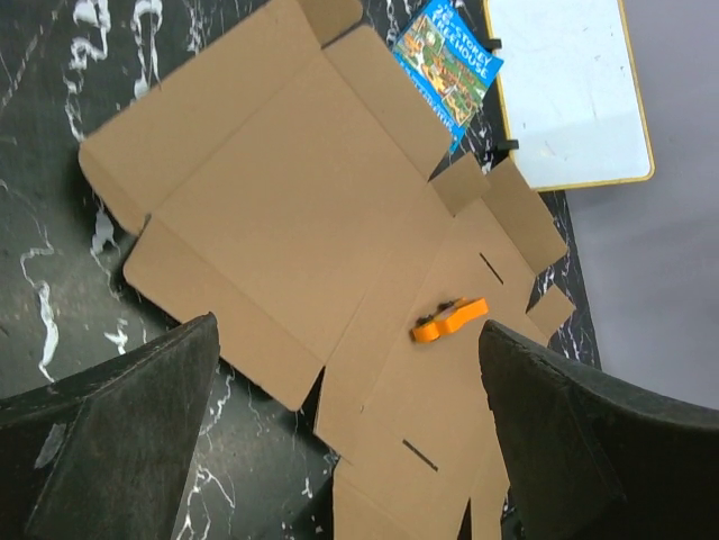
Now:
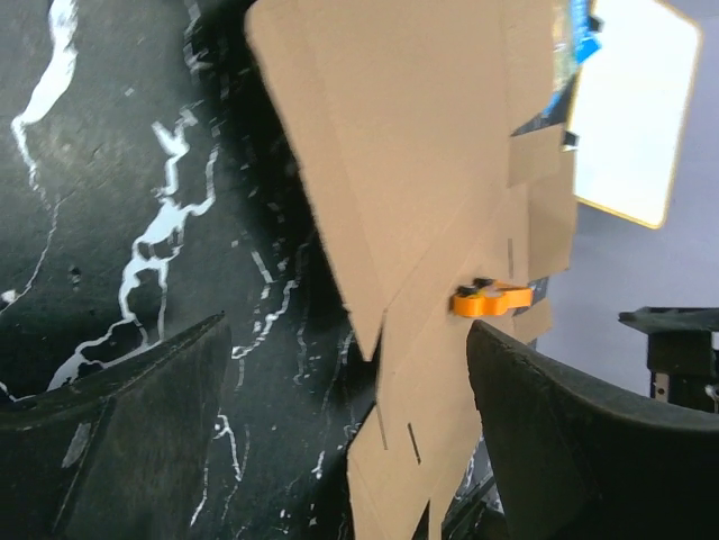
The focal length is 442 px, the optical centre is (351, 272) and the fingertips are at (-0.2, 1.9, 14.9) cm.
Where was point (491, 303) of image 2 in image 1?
[442, 325]
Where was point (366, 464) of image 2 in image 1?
[360, 480]
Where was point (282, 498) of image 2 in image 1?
[278, 515]
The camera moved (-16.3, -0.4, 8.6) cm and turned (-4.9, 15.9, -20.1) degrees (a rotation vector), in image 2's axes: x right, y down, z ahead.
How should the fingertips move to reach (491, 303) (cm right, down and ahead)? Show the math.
Match in image 1: (442, 325)
Lens distortion: small
Without the rotation = (442, 325) rotated by (4.9, -15.9, 20.1) degrees = (304, 293)
Parallax in x = 304 − 491 = -187 px
Pixels from centre = 304 − 351 = -47 px
Depth = (focal length × move right − pixels from centre × move ahead) ÷ parallax = (442 × (-16.3) − (-47) × 8.6) ÷ (-187) = (-7204.6 − (-404.2)) ÷ (-187) = -6800.4 ÷ (-187) = 36.4 cm
Right of the camera = (x − centre x) × depth ÷ focal length = (491 − 351) × 36.4 ÷ 442 = 11.5 cm
Down from the camera = (y − centre y) × depth ÷ focal length = (303 − 272) × 36.4 ÷ 442 = 2.6 cm
Offset = (right, down, depth) − fingertips = (11.5, 2.6, 36.4) − (-0.2, 1.9, 14.9) = (11.7, 0.7, 21.5) cm
Would closing now pinch that exact spot? no
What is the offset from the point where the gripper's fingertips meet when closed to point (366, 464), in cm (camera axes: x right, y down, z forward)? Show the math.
Match in image 1: (360, 480)
Lens distortion: small
Without the rotation = (360, 480) rotated by (4.9, -15.9, 20.1) degrees = (171, 415)
Parallax in x = 171 − 366 = -195 px
Pixels from centre = 171 − 351 = -180 px
Depth = (focal length × move right − pixels from centre × move ahead) ÷ parallax = (442 × (-16.3) − (-180) × 8.6) ÷ (-195) = (-7204.6 − (-1548)) ÷ (-195) = -5656.6 ÷ (-195) = 29.0 cm
Right of the camera = (x − centre x) × depth ÷ focal length = (366 − 351) × 29.0 ÷ 442 = 1.0 cm
Down from the camera = (y − centre y) × depth ÷ focal length = (464 − 272) × 29.0 ÷ 442 = 12.6 cm
Offset = (right, down, depth) − fingertips = (1.0, 12.6, 29.0) − (-0.2, 1.9, 14.9) = (1.2, 10.7, 14.1) cm
Would closing now pinch that exact spot? no
